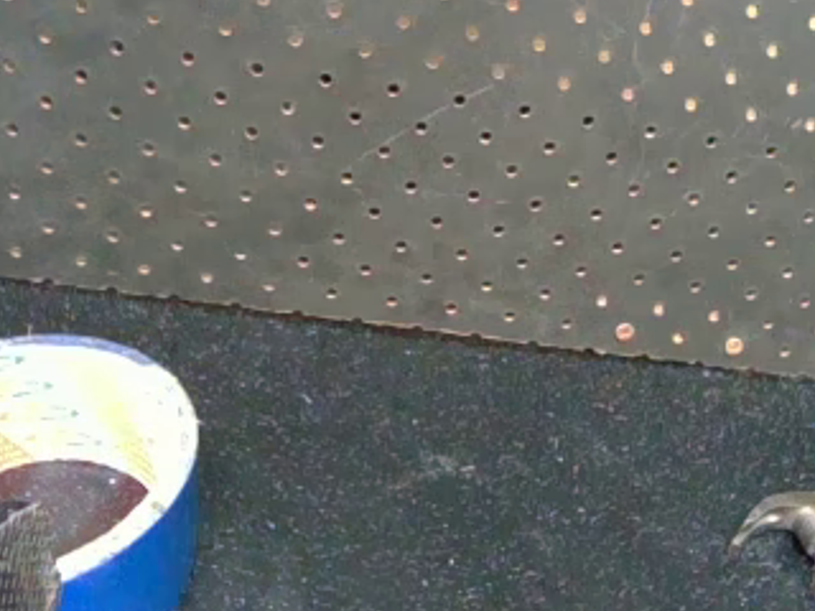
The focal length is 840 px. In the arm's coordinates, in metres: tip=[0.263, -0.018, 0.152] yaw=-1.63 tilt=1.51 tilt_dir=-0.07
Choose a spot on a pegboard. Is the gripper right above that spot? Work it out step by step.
Pegboard: pixel (734, 80)
Spot straight below the gripper: below the picture
Offset right in the picture ≈ 0.115 m
Offset up in the picture ≈ 0.247 m
Picture right, in the arm's axes = (cos(yaw), sin(yaw)) = (cos(-1.63), sin(-1.63)) = (-0.059, -0.998)
Picture up, in the arm's axes = (-sin(yaw), cos(yaw)) = (0.998, -0.059)
Move = offset right · picture right + offset up · picture up = 0.115 · (-0.059, -0.998) + 0.247 · (0.998, -0.059) = (0.240, -0.129) m
Goal = tip + move = (0.263, -0.018) + (0.240, -0.129) = (0.503, -0.147) m
Length of the move = √(0.240² + (-0.129)²) = 0.272 m
Lined up (within 0.02 m)? 0.272 ≥ 0.02, so no
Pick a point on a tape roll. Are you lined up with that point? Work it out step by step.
Tape roll: pixel (44, 418)
Spot straight below the gripper: below the picture
Offset right in the picture ≈ -0.104 m
Offset up in the picture ≈ 0.119 m
Picture right, in the arm's axes = (cos(yaw), sin(yaw)) = (cos(-1.63), sin(-1.63)) = (-0.059, -0.998)
Picture up, in the arm's axes = (-sin(yaw), cos(yaw)) = (0.998, -0.059)
Move = offset right · picture right + offset up · picture up = -0.104 · (-0.059, -0.998) + 0.119 · (0.998, -0.059) = (0.125, 0.097) m
Goal = tip + move = (0.263, -0.018) + (0.125, 0.097) = (0.388, 0.079) m
Length of the move = √(0.125² + 0.097²) = 0.158 m
Lined up (within 0.02 m)? 0.158 ≥ 0.02, so no
